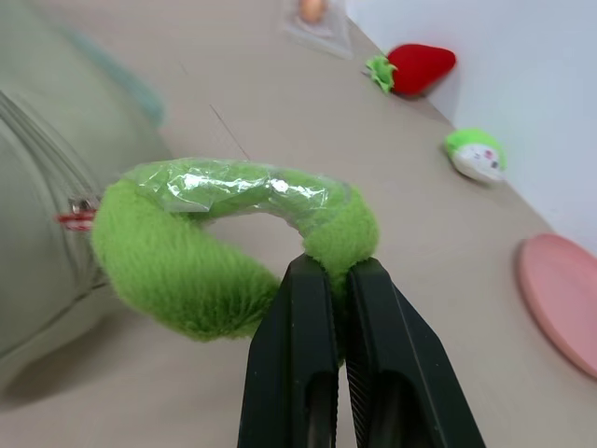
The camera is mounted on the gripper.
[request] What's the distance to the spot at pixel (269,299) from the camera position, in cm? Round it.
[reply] 9cm
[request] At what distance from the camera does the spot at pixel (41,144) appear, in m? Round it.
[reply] 0.15m
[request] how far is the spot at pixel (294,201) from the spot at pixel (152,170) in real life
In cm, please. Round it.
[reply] 4cm
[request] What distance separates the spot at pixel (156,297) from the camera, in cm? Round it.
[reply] 8cm
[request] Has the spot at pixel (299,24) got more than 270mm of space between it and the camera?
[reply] Yes
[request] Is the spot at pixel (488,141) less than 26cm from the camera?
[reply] No
